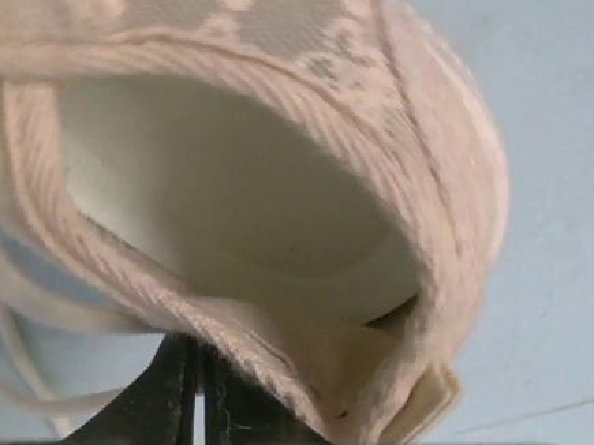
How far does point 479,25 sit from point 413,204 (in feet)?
0.206

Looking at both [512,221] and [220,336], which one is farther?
[512,221]

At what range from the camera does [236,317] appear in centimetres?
11.5

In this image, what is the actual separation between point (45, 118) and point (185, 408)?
0.190ft

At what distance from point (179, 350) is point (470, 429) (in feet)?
0.394

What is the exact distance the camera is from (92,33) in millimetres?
102

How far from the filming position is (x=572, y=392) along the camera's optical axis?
18.9cm

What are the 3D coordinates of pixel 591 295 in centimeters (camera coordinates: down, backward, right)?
(2.1, -17.6, 8.1)

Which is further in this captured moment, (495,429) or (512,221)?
(495,429)

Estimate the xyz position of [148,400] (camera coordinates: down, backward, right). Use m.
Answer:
(0.028, -0.088, -0.023)

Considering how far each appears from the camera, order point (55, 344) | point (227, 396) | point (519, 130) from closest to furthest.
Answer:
point (227, 396) < point (519, 130) < point (55, 344)

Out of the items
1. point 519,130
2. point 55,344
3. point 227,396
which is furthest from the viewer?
point 55,344

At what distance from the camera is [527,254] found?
0.558ft

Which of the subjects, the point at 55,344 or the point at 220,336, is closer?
the point at 220,336

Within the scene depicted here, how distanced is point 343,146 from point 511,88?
0.224 feet

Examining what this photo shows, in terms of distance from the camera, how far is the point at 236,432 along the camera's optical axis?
0.078m

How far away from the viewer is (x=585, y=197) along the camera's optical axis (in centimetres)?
16.4

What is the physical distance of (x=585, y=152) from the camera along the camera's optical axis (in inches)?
6.26

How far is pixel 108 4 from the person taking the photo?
0.103 metres

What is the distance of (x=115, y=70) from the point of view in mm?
103

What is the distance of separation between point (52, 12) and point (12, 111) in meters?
0.019

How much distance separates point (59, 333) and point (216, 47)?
0.390 feet

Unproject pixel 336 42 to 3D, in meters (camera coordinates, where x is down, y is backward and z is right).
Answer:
(-0.031, -0.106, 0.006)
